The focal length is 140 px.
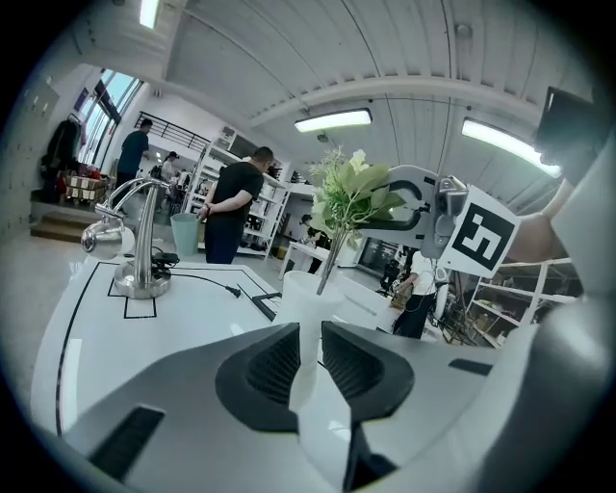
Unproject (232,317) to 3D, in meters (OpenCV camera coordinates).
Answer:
(-0.183, 0.164, 0.301)

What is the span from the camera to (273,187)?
3.430 meters

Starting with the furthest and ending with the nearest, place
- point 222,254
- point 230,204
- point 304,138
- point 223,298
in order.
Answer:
point 304,138
point 222,254
point 230,204
point 223,298

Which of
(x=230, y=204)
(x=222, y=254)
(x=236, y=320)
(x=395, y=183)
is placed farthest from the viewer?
(x=222, y=254)

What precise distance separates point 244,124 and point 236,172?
245.9 cm

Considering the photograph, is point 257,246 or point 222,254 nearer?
point 222,254

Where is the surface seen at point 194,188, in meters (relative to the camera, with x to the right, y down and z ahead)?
(-1.768, -0.925, 1.797)

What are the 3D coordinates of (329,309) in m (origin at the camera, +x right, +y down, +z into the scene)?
(0.017, 0.053, 0.118)

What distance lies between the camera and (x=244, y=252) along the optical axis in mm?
3164

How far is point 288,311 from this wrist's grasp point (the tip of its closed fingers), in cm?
3.1

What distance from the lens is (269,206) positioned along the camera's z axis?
3.616m

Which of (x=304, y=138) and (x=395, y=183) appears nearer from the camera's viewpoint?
(x=395, y=183)

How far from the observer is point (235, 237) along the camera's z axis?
1.140 m

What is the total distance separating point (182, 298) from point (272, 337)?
34.7 cm

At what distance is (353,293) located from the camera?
0.839 m

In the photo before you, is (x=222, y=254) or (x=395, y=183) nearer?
(x=395, y=183)

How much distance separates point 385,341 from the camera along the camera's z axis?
0.069 metres

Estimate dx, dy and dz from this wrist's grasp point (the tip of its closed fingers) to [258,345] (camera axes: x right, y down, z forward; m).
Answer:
(-0.038, 0.003, -0.037)

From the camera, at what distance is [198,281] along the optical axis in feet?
1.193

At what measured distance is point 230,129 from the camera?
1.918 m

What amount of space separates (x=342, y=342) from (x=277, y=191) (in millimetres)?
3849

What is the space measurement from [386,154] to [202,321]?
3060mm

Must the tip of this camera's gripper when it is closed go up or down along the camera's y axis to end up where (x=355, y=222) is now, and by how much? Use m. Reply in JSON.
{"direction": "up", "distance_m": 0.088}

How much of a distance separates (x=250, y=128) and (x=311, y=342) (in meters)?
3.688

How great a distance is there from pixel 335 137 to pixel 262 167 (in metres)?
1.889

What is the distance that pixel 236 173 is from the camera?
97.9cm

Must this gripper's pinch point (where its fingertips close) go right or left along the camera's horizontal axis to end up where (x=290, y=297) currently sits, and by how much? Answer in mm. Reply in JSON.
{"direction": "left", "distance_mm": 25}
